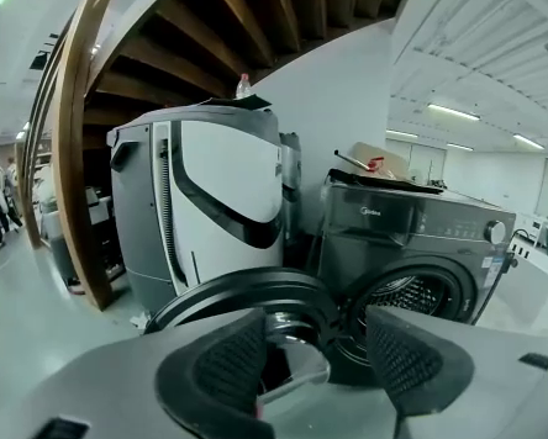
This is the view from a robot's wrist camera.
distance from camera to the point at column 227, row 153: 58.6 cm
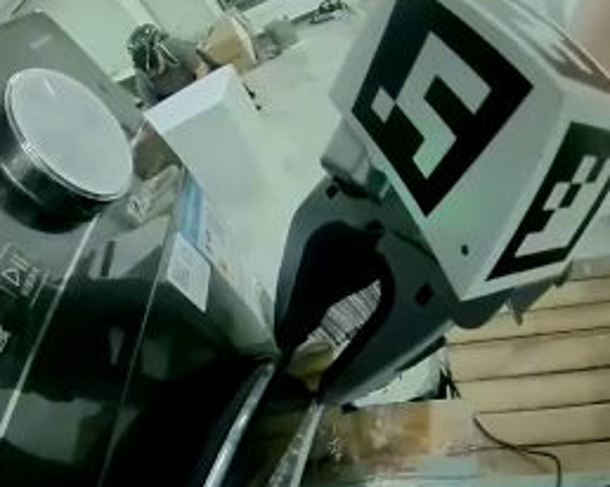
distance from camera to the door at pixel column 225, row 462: 10.4 cm
